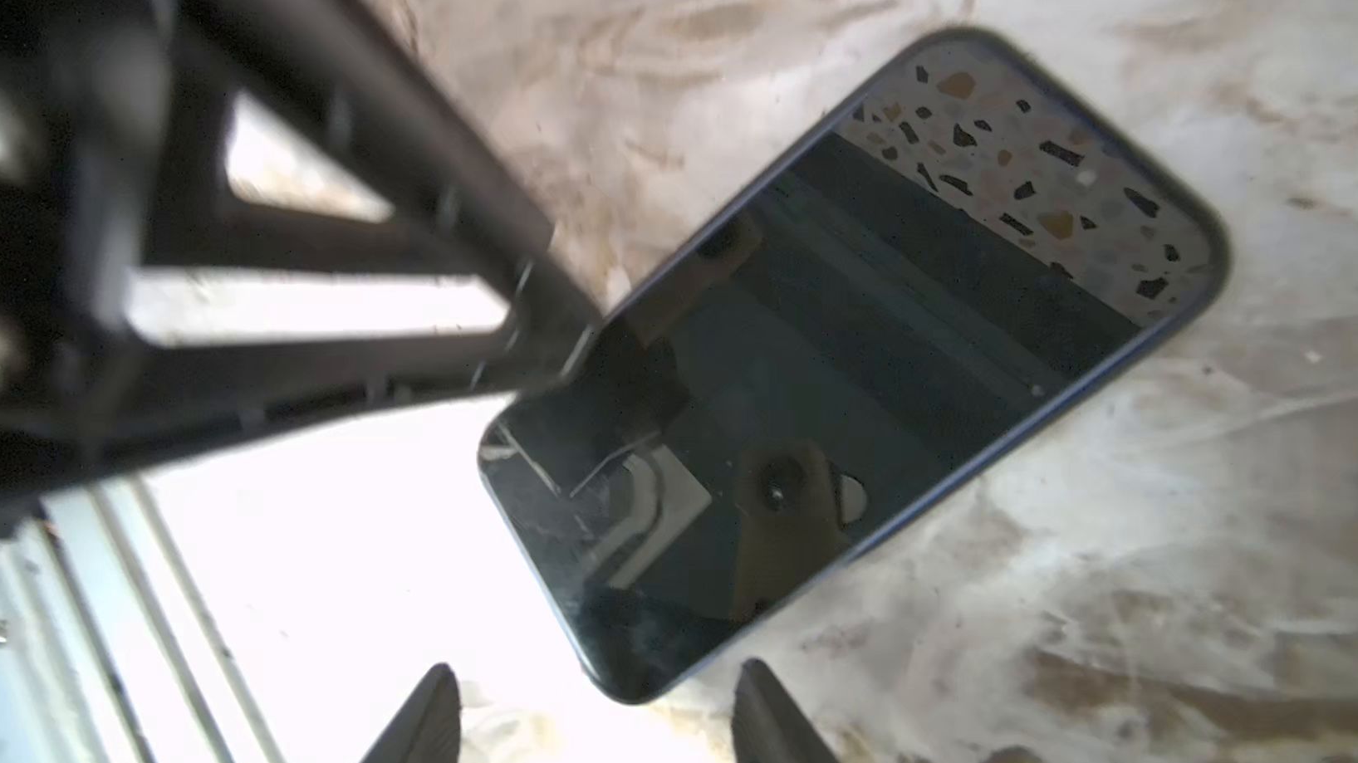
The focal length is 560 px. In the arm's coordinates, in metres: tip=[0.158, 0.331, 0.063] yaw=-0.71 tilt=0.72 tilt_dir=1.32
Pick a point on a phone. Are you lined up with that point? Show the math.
Phone: at (960, 254)
Going straight down, the gripper lands at: (657, 625)
Error right in the image: about 0.070 m
Error up in the image: about 0.078 m
Image right, in the arm's axes = (cos(yaw), sin(yaw)) = (cos(-0.71), sin(-0.71)) = (0.758, -0.652)
Image up, in the arm's axes = (-sin(yaw), cos(yaw)) = (0.652, 0.758)
Move = error right * image right + error up * image up = 0.070 * (0.758, -0.652) + 0.078 * (0.652, 0.758) = (0.104, 0.013) m
Goal = tip + move = (0.158, 0.331) + (0.104, 0.013) = (0.262, 0.344) m
Distance to move = sqrt(0.104^2 + 0.013^2) = 0.105 m
Lined up (within 0.02 m)? 0.105 >= 0.02, so no
